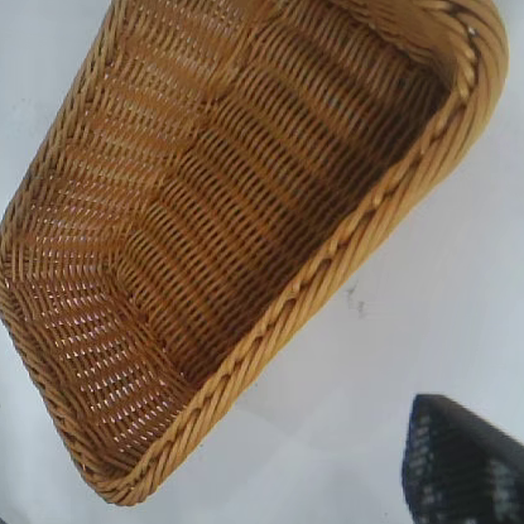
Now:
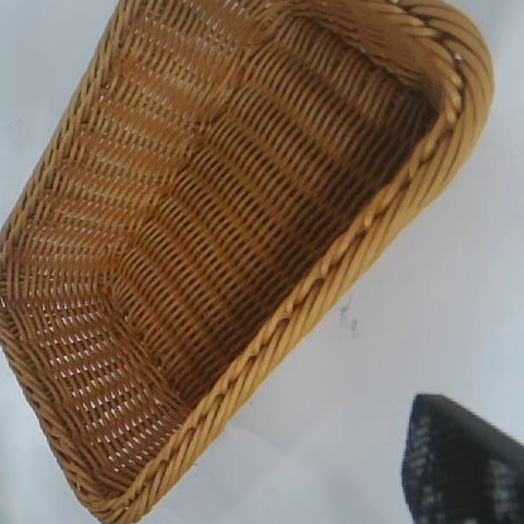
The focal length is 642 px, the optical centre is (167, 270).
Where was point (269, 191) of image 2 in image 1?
[276, 171]
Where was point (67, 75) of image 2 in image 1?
[72, 54]
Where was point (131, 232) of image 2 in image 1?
[136, 214]
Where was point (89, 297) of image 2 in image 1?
[93, 279]
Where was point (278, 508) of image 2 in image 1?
[282, 489]
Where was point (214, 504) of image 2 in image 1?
[218, 485]
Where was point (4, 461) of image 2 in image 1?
[9, 442]
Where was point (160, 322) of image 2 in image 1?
[165, 304]
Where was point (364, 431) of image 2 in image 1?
[369, 413]
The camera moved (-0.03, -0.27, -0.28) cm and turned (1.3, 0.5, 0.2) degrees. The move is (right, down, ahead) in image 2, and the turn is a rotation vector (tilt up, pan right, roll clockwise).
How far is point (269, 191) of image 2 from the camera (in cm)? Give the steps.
Same point in image 1: (276, 171)
Lens distortion: small
Corrected for the turn = (276, 171) rotated by (-1.3, -0.5, -0.2) degrees = (270, 186)
Parallax in y = 186 - 191 = -5 px, too small to triangulate
Depth ~ 35.8 cm
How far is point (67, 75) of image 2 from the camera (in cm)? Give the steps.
Same point in image 1: (72, 54)
Lens distortion: small
Corrected for the turn = (72, 54) rotated by (-1.3, -0.5, -0.2) degrees = (66, 70)
Parallax in y = 70 - 75 = -5 px, too small to triangulate
Depth ~ 48.0 cm
